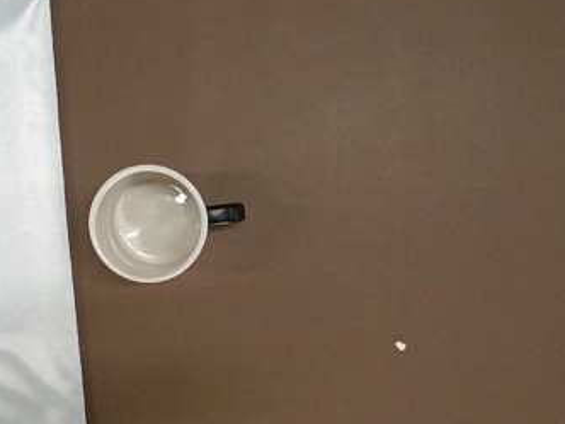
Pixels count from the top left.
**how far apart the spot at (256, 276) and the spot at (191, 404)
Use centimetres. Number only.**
14

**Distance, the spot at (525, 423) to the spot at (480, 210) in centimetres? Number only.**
21

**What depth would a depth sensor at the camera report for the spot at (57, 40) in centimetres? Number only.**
59

